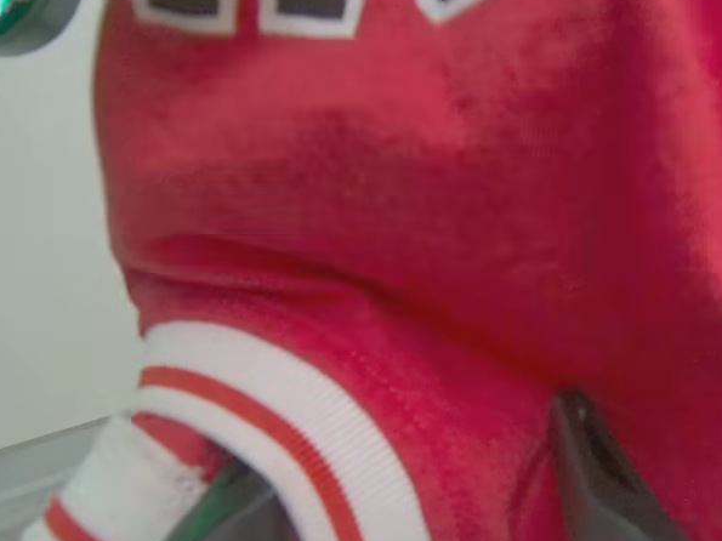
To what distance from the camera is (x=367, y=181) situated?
0.09 m

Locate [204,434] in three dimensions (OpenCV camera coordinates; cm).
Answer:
(-2.3, 2.5, 9.0)

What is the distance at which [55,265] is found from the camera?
642 millimetres

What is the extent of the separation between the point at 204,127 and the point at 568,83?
0.05 meters

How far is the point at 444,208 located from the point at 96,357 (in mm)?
712

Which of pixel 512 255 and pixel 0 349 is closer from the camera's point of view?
pixel 512 255

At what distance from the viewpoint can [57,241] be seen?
0.63 meters

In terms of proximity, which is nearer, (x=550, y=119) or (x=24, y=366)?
(x=550, y=119)

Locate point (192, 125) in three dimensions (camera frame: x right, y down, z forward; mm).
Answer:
(-24, -21, 95)

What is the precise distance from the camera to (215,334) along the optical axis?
97 mm

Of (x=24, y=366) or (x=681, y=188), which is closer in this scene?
(x=681, y=188)

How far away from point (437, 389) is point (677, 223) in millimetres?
45

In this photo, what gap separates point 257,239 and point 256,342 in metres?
0.02

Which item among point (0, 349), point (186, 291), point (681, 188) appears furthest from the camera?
point (0, 349)

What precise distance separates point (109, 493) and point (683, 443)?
0.303ft

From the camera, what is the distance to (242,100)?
93mm

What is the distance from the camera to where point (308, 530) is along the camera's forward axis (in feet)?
0.27

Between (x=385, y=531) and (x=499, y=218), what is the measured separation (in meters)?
0.05

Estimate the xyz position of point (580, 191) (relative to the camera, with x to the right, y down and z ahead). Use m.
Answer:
(0.033, -0.012, 0.088)

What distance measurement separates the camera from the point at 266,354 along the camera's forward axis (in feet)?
0.31

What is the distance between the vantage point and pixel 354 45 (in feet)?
0.29

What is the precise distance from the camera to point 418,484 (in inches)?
3.56

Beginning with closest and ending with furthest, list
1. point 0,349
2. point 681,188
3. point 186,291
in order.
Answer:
point 681,188, point 186,291, point 0,349
